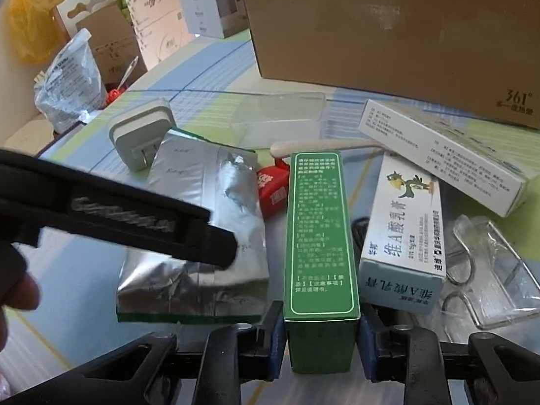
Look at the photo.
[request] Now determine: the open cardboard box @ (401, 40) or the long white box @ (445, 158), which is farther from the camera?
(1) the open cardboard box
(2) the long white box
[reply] (1) the open cardboard box
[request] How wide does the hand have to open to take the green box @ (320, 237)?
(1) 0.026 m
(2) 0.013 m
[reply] (1) 0.026 m
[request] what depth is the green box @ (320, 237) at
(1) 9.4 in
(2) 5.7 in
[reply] (2) 5.7 in
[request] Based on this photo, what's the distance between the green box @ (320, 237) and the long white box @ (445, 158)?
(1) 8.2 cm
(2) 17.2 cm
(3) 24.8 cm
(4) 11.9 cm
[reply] (4) 11.9 cm
